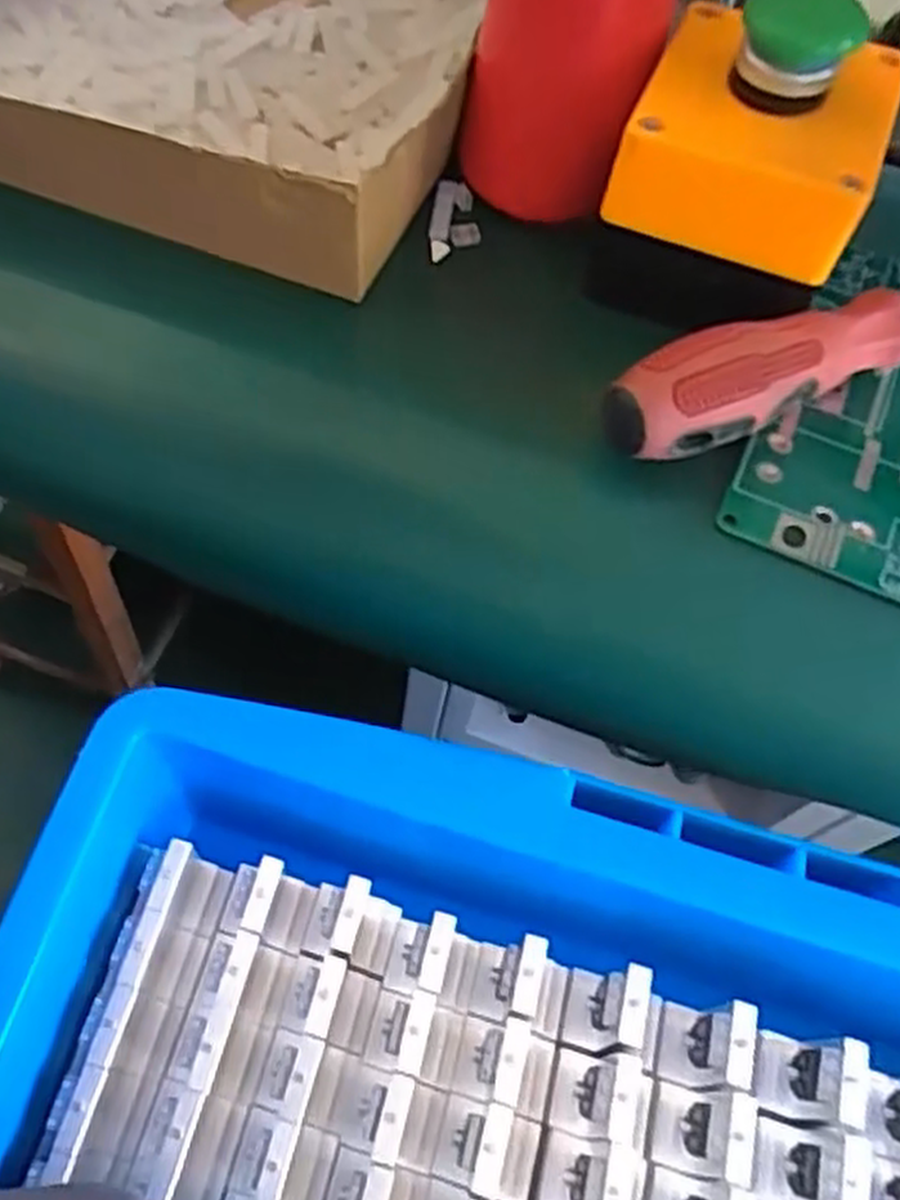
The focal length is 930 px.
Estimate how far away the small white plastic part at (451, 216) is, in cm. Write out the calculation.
Opposite edges: (441, 179), (441, 262)
Physical span: about 3.0 cm
Span in the image = 262 - 179 = 83 px
Depth = focal length * physical span / span in the image = 930 * 3.0 / 83 = 33.6 cm
